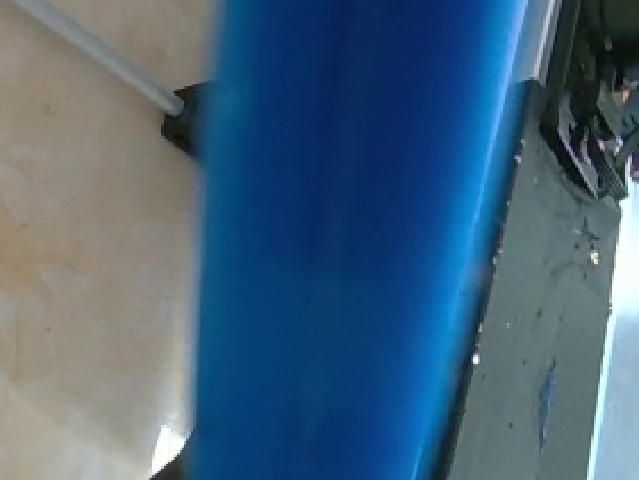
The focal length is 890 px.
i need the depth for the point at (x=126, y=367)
Depth: 205 millimetres.
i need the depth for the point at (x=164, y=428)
Depth: 212 millimetres.
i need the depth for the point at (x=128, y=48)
Depth: 216 millimetres.
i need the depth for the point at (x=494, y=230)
Depth: 374 millimetres.
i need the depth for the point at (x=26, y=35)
Depth: 192 millimetres.
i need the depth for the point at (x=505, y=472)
Depth: 354 millimetres.
